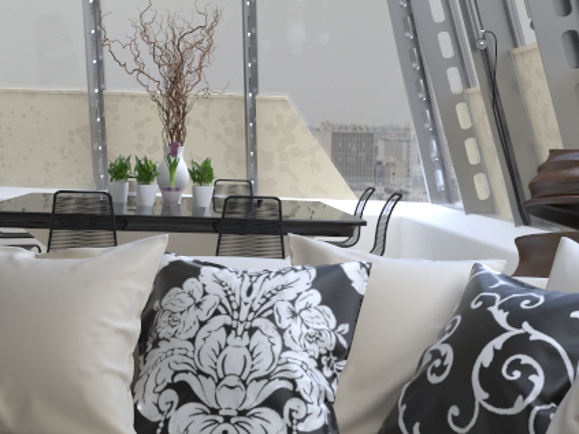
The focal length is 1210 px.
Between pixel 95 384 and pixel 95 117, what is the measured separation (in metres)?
9.37

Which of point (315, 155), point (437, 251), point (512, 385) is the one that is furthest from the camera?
point (315, 155)

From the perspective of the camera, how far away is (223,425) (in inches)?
111

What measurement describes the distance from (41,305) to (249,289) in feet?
1.63

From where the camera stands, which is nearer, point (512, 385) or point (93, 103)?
point (512, 385)

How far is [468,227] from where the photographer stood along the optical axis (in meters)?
8.99

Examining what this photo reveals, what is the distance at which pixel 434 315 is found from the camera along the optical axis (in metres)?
3.08

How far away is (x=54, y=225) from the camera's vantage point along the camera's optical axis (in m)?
7.21

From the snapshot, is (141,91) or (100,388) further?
(141,91)

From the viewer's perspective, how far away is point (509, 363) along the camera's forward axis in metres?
2.70

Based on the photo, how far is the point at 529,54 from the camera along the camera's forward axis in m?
7.74

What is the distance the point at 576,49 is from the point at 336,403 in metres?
4.31

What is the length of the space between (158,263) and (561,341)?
1006 millimetres

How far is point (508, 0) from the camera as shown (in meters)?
8.08

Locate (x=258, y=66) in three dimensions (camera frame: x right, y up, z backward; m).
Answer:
(-0.31, 1.46, -11.73)

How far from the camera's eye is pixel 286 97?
1170 centimetres

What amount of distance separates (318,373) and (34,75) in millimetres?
9787

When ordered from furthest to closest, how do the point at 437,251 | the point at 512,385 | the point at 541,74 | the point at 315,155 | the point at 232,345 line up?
1. the point at 315,155
2. the point at 437,251
3. the point at 541,74
4. the point at 232,345
5. the point at 512,385

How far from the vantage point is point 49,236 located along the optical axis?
7.21m

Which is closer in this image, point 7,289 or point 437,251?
point 7,289

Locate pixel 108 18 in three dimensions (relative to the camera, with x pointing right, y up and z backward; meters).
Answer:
(-1.77, 1.94, -11.83)

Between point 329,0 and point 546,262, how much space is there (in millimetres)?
7375

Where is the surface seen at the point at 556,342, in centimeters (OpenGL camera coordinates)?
(59, -28, -270)
